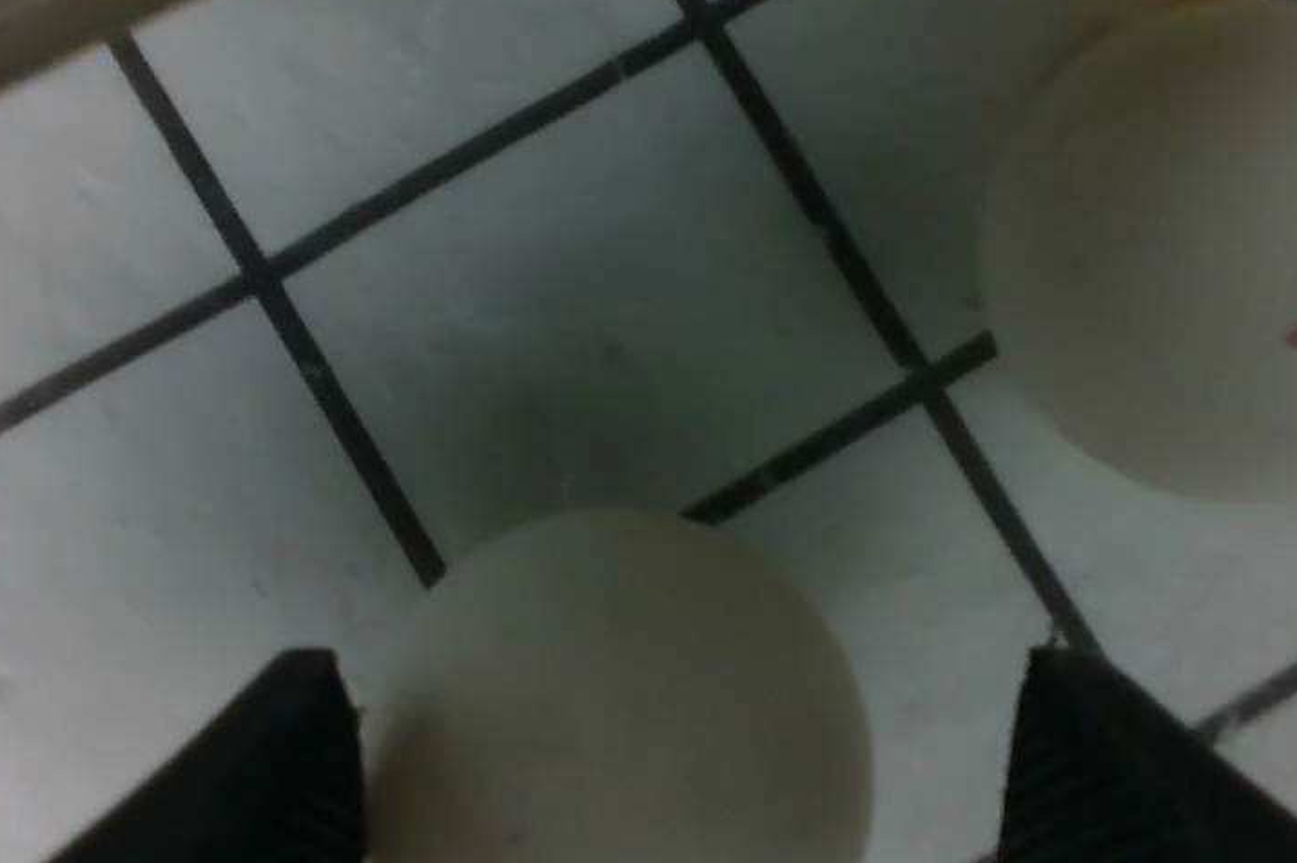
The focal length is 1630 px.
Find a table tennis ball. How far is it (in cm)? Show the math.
Position in the image: (619, 746)
Opposite edges: (369, 753), (869, 753)
Size in pixels = 869 - 369 = 500 px
Real size: about 3.6 cm
Depth = focal length * real size / size in pixels = 1630 * 3.6 / 500 = 11.7 cm
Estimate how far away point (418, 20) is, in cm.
15.1
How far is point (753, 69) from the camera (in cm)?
15.2
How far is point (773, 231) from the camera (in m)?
0.150
